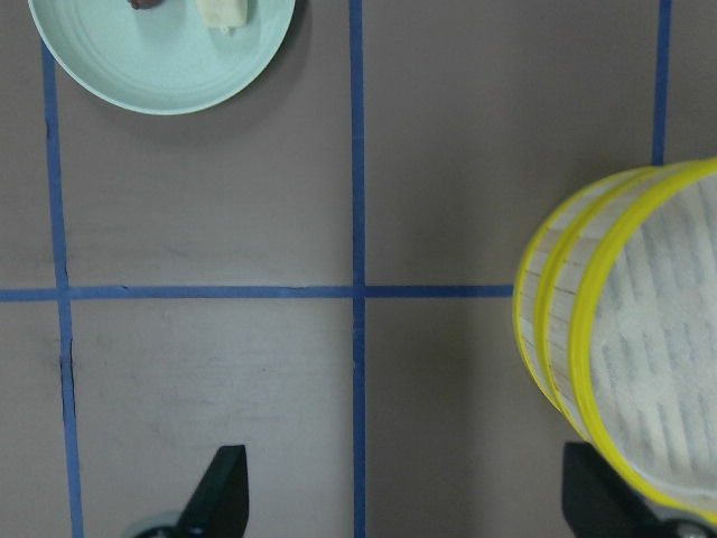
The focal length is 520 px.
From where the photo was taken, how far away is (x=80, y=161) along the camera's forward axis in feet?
1.35

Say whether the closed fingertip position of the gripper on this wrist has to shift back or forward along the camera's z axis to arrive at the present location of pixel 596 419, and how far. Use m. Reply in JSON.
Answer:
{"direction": "forward", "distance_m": 0.150}

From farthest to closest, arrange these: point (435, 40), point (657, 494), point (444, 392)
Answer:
point (444, 392), point (435, 40), point (657, 494)

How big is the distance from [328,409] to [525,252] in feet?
0.68

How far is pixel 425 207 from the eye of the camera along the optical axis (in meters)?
0.42

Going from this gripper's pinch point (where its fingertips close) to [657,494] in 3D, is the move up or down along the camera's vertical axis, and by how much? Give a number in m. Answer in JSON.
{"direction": "down", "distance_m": 0.089}

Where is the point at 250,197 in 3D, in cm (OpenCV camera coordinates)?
(-9.1, -5.7, 41.7)

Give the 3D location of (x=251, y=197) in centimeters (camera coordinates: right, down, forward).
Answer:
(-9.0, -5.7, 41.7)

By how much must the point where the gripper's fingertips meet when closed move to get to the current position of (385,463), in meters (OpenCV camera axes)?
(0.007, 0.108, 0.280)

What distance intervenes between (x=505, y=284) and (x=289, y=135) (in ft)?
0.70

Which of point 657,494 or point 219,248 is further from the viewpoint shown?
point 219,248

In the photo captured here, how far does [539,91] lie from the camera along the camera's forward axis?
41.1 centimetres

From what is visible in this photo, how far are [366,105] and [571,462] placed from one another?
0.33 m

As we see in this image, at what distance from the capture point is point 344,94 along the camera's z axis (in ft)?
1.34

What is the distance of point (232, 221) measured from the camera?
0.42m

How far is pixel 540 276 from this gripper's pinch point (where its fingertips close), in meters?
0.25

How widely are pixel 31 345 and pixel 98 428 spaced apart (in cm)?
8.8

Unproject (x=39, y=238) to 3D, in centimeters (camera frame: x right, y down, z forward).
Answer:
(-26.2, -2.4, 41.9)

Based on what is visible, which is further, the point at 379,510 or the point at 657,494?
the point at 379,510

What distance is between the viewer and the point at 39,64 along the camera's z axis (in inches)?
15.94

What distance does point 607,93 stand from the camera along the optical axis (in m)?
0.41

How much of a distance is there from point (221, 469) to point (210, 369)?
31.5cm

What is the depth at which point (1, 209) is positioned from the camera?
1.365 feet

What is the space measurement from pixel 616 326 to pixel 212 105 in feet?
1.07

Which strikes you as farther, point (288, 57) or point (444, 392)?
point (444, 392)

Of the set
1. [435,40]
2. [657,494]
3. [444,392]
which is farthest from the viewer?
[444,392]

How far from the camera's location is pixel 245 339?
42.9 centimetres
